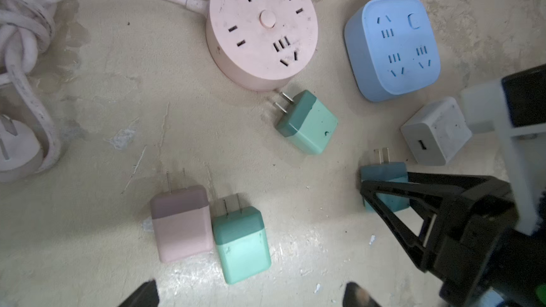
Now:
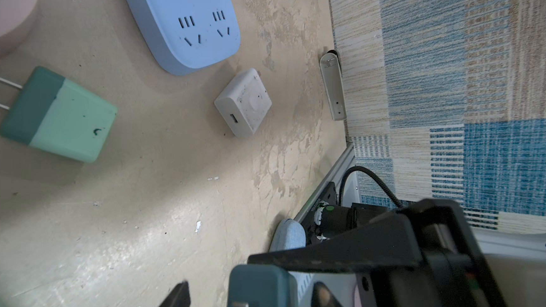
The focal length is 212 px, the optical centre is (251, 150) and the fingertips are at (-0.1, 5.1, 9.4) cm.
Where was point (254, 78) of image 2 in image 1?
[452, 107]
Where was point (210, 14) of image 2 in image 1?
[413, 50]
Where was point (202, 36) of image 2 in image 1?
[405, 68]
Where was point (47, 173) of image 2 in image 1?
[288, 157]
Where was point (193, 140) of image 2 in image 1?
[378, 158]
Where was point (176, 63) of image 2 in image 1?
[381, 90]
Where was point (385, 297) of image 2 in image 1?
out of view
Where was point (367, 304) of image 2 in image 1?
out of view
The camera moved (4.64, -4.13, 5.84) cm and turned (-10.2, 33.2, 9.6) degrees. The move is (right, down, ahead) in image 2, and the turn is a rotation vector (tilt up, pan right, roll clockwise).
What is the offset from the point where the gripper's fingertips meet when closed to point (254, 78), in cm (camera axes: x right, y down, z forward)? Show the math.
In image 1: (452, 107)
Lens distortion: small
Without the rotation = (452, 107) rotated by (10.2, -33.2, -9.6) degrees = (285, 65)
Parallax in x = 285 − 254 = 31 px
Pixels from centre = 285 − 251 = 34 px
Depth = (focal length × move right − pixels from centre × move ahead) / parallax = (212 × 4.64 − 34 × 5.84) / 31 = (983.68 − 198.56) / 31 = 785.12 / 31 = 25.3 cm
Right of the camera ≈ 0.4 cm
Down from the camera ≈ -8.1 cm
From the fingertips = (right, down, depth) − fingertips = (0.4, -8.1, 25.3) − (-0.1, 5.1, 9.4) = (0.5, -13.2, 15.9) cm
If I closed now, would that point be between the fingertips? no
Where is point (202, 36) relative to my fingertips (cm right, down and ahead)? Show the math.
In image 1: (405, 68)
Lens distortion: small
Without the rotation = (405, 68) rotated by (10.2, -33.2, -9.6) degrees = (251, 28)
Parallax in x = 251 − 202 = 49 px
Pixels from centre = 251 − 251 = 0 px
Depth = (focal length × move right − pixels from centre × move ahead) / parallax = (212 × 4.64 − 0 × 5.84) / 49 = (983.68 − 0) / 49 = 983.68 / 49 = 20.1 cm
Right of the camera ≈ -4.6 cm
Down from the camera ≈ -10.1 cm
From the fingertips = (right, down, depth) − fingertips = (-4.6, -10.1, 20.1) − (-0.1, 5.1, 9.4) = (-4.5, -15.2, 10.7) cm
If I closed now, would that point be between the fingertips? no
